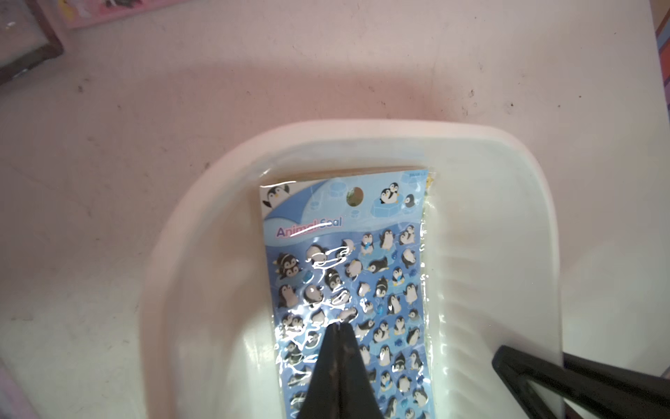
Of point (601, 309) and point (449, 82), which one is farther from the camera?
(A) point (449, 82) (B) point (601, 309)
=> (B) point (601, 309)
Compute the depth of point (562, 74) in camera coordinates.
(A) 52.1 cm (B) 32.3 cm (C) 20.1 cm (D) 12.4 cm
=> (C) 20.1 cm
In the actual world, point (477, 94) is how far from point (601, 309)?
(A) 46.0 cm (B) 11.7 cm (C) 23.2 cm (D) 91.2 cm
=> (C) 23.2 cm
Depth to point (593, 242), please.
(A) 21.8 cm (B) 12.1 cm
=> (A) 21.8 cm
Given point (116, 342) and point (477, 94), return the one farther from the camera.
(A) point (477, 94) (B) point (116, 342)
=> (A) point (477, 94)
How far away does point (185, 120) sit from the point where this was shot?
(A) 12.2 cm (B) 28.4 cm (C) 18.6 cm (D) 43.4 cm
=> (A) 12.2 cm
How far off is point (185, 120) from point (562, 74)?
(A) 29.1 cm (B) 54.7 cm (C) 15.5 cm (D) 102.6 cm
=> (A) 29.1 cm
